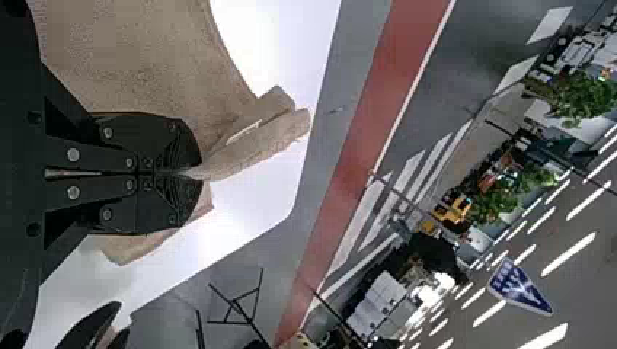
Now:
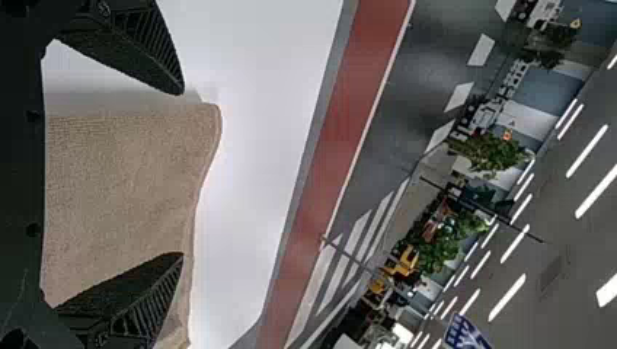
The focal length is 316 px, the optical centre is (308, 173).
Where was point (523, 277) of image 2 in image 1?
[591, 235]
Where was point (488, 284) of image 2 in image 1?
[546, 241]
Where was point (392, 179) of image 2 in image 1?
[451, 120]
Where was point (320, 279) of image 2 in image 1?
[366, 215]
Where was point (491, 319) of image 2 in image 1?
[545, 274]
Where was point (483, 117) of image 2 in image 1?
[577, 52]
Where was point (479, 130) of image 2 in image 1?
[568, 68]
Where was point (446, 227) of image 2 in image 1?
[506, 179]
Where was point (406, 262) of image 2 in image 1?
[458, 210]
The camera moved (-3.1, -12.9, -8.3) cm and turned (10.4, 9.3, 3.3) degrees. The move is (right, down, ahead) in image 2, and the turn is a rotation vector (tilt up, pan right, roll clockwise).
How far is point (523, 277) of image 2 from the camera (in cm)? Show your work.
Same point in image 1: (591, 235)
Lens distortion: small
Without the rotation = (591, 235) rotated by (-10.4, -9.3, -3.3) degrees = (524, 272)
Shift in y = 272 - 277 = -5 px, too small to triangulate
Estimated depth ≈ 593.9 cm
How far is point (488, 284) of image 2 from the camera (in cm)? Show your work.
Same point in image 1: (546, 241)
Lens distortion: small
Without the rotation = (546, 241) rotated by (-10.4, -9.3, -3.3) degrees = (488, 282)
Shift in y = 282 - 284 = -2 px, too small to triangulate
Estimated depth ≈ 810.3 cm
